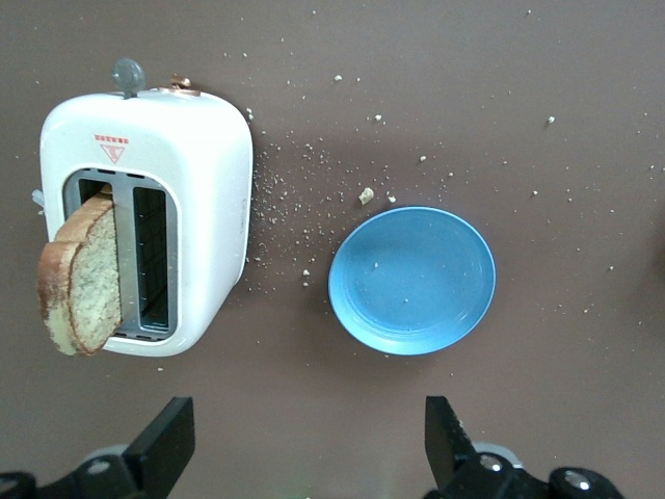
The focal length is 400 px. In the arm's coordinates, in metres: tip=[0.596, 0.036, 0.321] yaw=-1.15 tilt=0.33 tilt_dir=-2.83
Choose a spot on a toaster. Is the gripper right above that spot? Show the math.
Toaster: pixel (196, 217)
Going straight down, the gripper lands at: (336, 192)
Error right in the image ≈ -0.103 m
Error up in the image ≈ 0.024 m (measured in the arm's xy plane; from this camera angle, the point appears below the landing spot)
Image right, in the arm's axes = (cos(yaw), sin(yaw)) = (cos(-1.15), sin(-1.15)) = (0.408, -0.913)
Image up, in the arm's axes = (-sin(yaw), cos(yaw)) = (0.913, 0.408)
Move = error right · image right + error up · image up = -0.103 · (0.408, -0.913) + 0.024 · (0.913, 0.408) = (-0.020, 0.104) m
Goal = tip + move = (0.596, 0.036) + (-0.020, 0.104) = (0.576, 0.140) m
Distance to move = √((-0.020)² + 0.104²) = 0.106 m
Lined up (within 0.02 m)? 0.106 ≥ 0.02, so no
